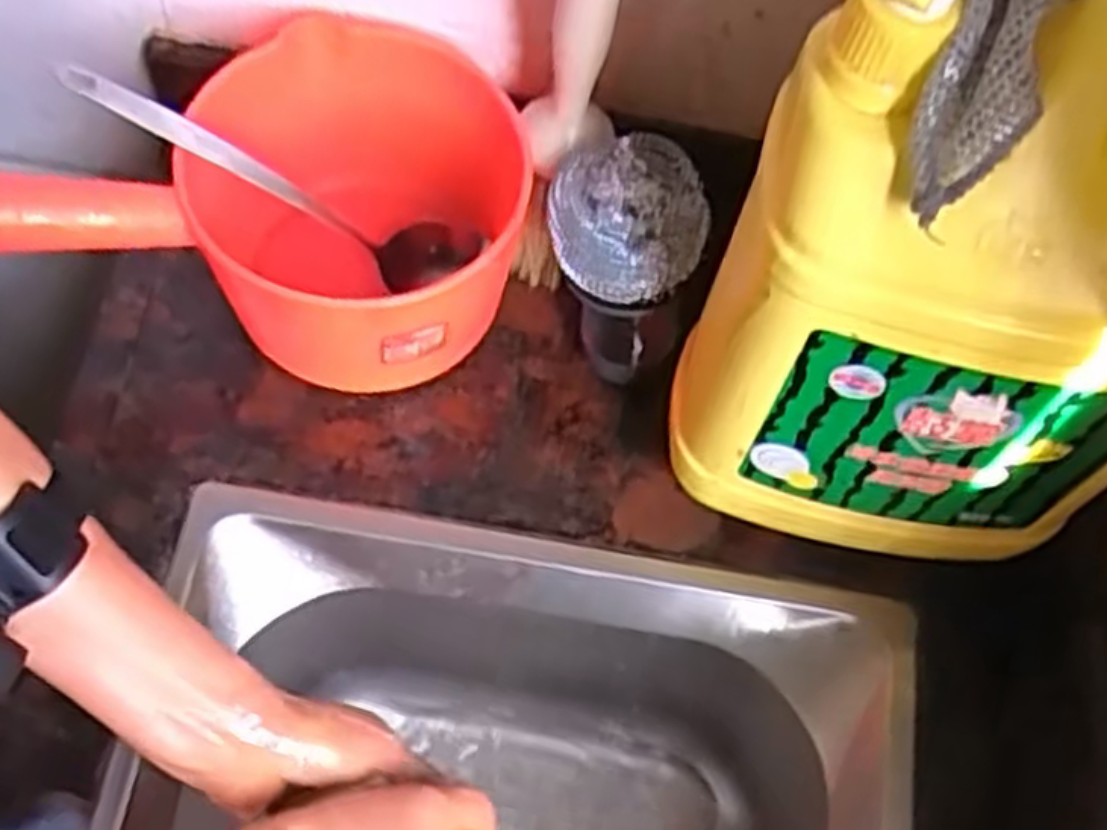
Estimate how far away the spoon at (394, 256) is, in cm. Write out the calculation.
Edge pixels: (58, 80), (474, 259)
True span across the view ≈ 24.0 cm
Apparent span = √((474 - 58)² + (259 - 80)²) = 453 px
Focal length ≈ 1080 px
Distance = focal length × true span / apparent span = 1080 × 24.0 / 453 = 57.2 cm
